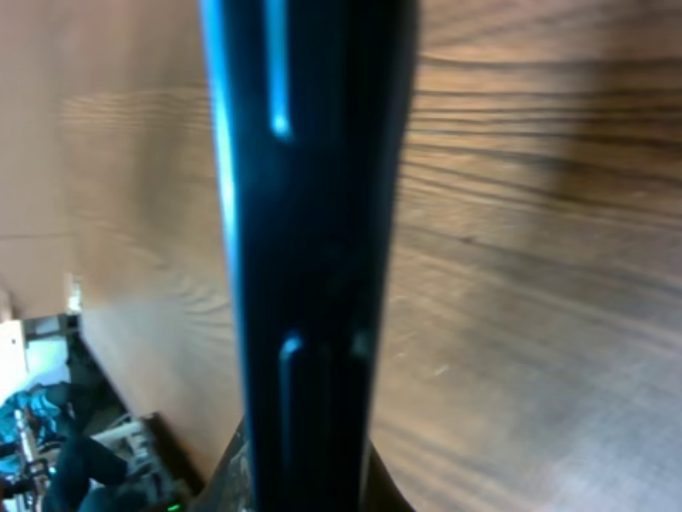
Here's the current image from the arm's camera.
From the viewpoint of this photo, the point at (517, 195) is 16.7 cm away.
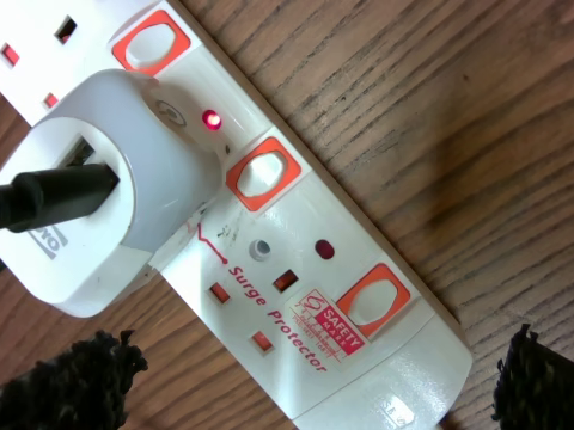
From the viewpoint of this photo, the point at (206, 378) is 17.8 cm away.
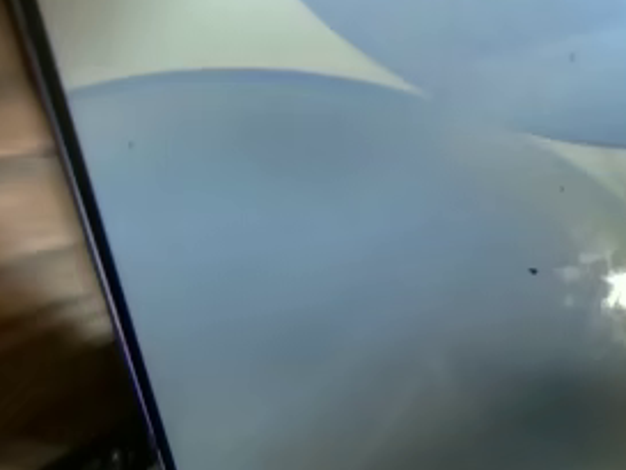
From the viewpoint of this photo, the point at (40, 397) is 9.3 cm away.
